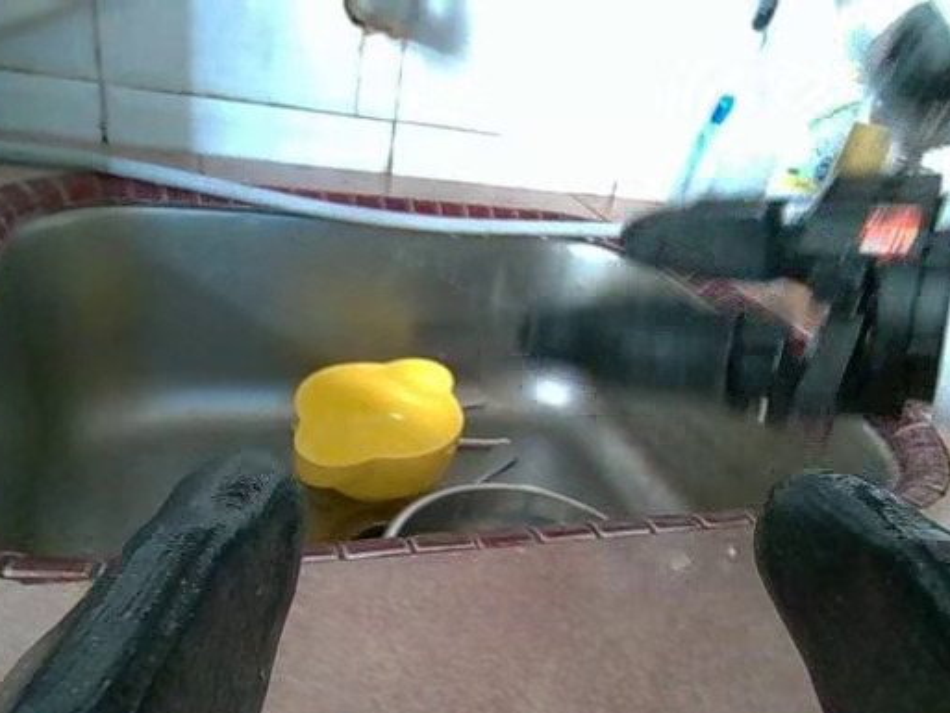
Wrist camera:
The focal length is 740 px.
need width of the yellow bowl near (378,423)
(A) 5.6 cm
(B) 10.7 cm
(B) 10.7 cm

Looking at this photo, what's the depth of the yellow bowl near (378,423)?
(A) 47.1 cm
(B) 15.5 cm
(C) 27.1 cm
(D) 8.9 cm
(A) 47.1 cm

